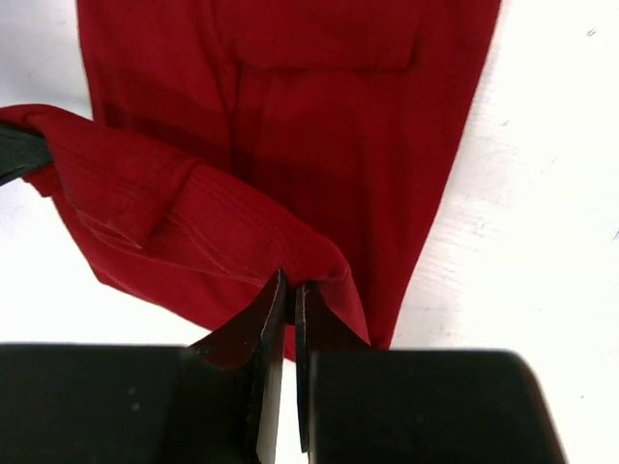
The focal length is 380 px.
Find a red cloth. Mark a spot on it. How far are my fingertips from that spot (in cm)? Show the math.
Where the fingertips would meet: at (293, 280), depth ≈ 14.9 cm
Red cloth: at (267, 135), depth ≈ 22.9 cm
Forward = object depth − fingertip depth = 22.9 − 14.9 = 8.0 cm
Right of the fingertips ≈ -1.9 cm
Down from the fingertips ≈ -7.8 cm
Distance = √(forward² + right² + down²) = √(8.0² + (-1.9)² + (-7.8)²) = 11.3 cm
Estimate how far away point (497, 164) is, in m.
0.206
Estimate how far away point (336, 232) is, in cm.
23.6
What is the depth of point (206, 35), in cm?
21.6
